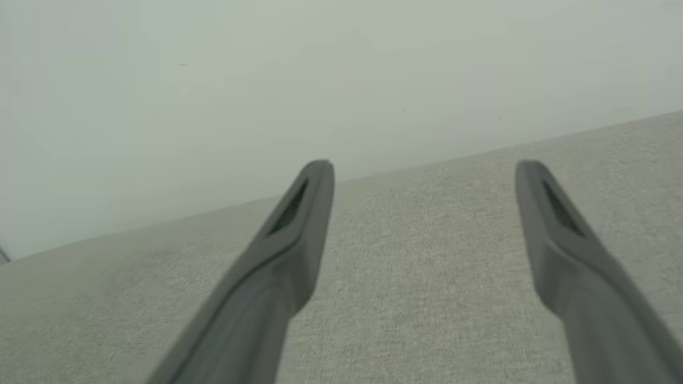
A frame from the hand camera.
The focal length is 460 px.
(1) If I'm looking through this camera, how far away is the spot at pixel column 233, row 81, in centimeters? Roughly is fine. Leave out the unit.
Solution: 67
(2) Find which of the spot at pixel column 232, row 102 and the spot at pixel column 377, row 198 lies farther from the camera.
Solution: spot at pixel column 232, row 102
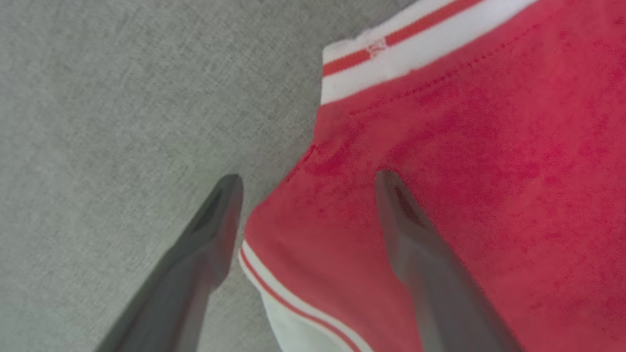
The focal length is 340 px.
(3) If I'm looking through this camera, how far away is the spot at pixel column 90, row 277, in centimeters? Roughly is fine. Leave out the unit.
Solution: 17
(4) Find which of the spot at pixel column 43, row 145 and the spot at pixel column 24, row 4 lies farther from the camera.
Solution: spot at pixel column 43, row 145
